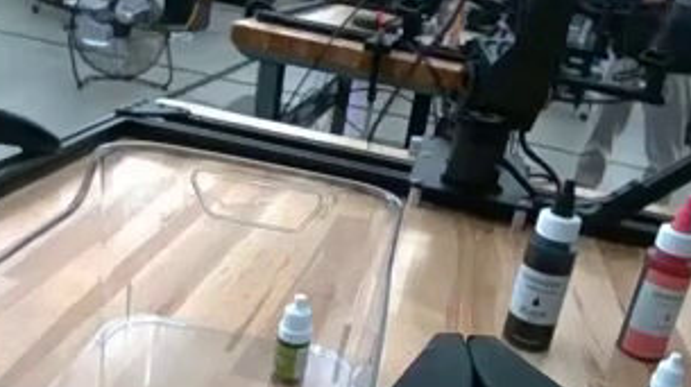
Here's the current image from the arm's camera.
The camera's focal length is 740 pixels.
In this picture, how far from the camera is pixel (x=227, y=155)? (Unit: inches) Just the number.
=> 30.8
Could you estimate how far pixel (x=297, y=254) is from the camera? (Unit: inches) Just the number.
=> 23.1
Pixel (x=159, y=360) vs pixel (x=78, y=252), which is nearer the lens?
=> pixel (x=159, y=360)
Could you estimate how far pixel (x=121, y=327) is from the camera? (Unit: inches) Just the number.
=> 17.5
How much distance separates the camera from pixel (x=318, y=342)? (Unit: inches) Just the number.
=> 18.1
